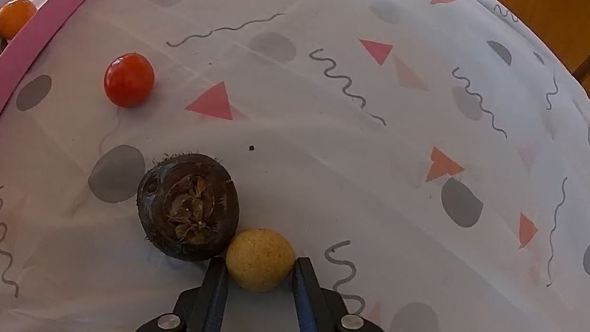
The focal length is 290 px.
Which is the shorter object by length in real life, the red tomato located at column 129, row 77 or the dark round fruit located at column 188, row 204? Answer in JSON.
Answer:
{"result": "red tomato"}
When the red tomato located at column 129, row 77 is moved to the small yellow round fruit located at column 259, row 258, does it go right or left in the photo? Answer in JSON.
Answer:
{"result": "right"}
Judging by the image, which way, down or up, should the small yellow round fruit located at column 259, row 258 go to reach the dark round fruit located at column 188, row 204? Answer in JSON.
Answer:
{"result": "up"}
